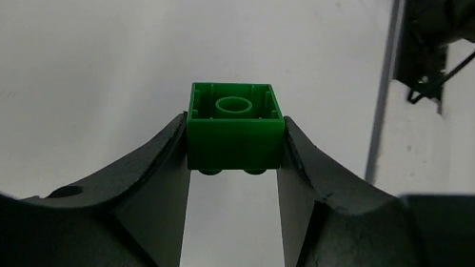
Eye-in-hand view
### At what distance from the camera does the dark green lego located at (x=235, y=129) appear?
0.12 m.

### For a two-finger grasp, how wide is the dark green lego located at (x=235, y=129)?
0.03 m.

